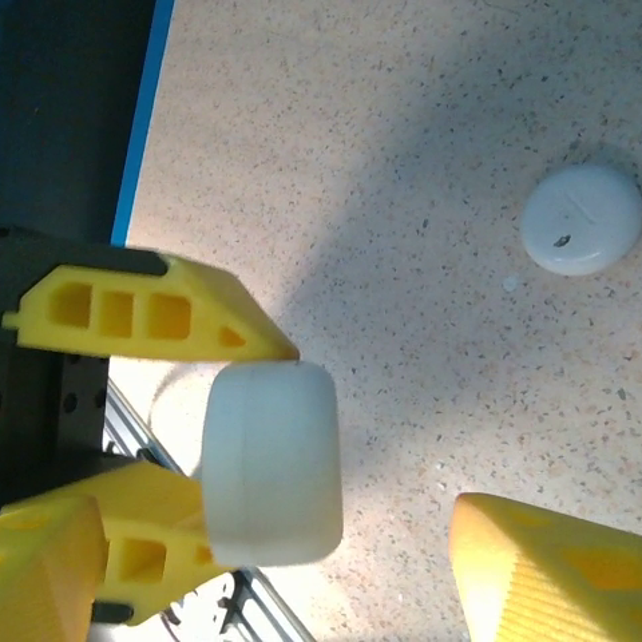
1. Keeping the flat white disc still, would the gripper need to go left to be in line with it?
Nope.
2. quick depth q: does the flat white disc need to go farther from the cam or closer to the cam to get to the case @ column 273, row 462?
Closer.
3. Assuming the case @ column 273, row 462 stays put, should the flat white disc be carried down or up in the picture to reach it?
Down.
